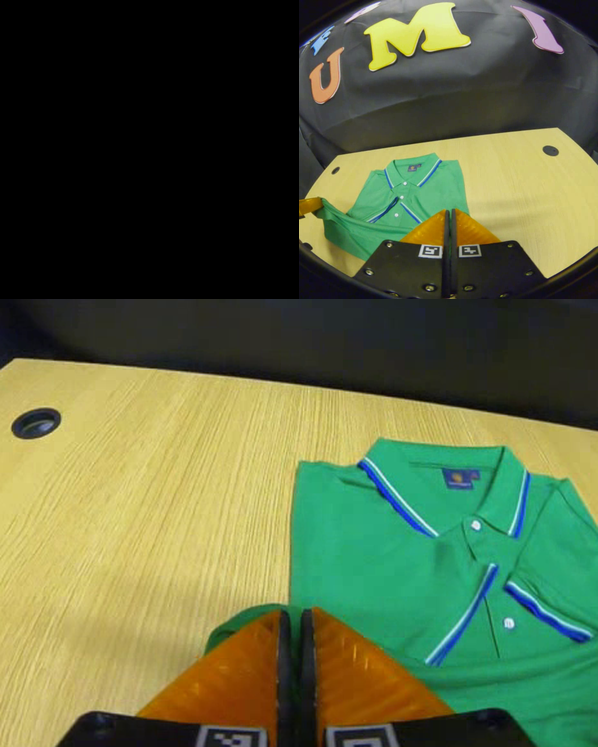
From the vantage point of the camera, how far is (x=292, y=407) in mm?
399

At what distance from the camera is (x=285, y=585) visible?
0.853 ft

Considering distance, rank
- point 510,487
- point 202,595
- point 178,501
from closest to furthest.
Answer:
point 202,595
point 178,501
point 510,487

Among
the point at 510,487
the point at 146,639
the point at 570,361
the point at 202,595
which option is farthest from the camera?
the point at 570,361

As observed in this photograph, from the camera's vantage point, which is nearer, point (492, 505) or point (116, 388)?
point (492, 505)

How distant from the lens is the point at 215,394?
0.401 metres

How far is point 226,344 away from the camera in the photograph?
15.93 inches

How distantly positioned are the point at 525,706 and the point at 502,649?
0.051 meters

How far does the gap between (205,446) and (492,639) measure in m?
0.282

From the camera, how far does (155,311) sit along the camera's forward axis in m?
0.370

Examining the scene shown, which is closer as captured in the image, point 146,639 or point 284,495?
point 146,639

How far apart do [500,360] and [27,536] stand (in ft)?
1.626

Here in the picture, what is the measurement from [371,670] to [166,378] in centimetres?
41.2

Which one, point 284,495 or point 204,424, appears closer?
point 284,495

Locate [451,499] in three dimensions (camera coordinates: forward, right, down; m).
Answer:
(0.326, 0.127, -0.019)

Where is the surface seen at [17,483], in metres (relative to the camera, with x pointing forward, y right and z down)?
(0.281, -0.231, -0.025)

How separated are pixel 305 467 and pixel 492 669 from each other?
8.67 inches

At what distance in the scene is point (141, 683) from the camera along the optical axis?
0.662 ft

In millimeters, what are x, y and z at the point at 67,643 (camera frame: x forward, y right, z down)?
(208, -134, 88)

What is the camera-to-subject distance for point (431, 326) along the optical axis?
0.363 metres

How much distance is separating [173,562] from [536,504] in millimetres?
308

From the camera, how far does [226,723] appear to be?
0.090m

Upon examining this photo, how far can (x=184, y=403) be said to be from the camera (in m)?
0.383
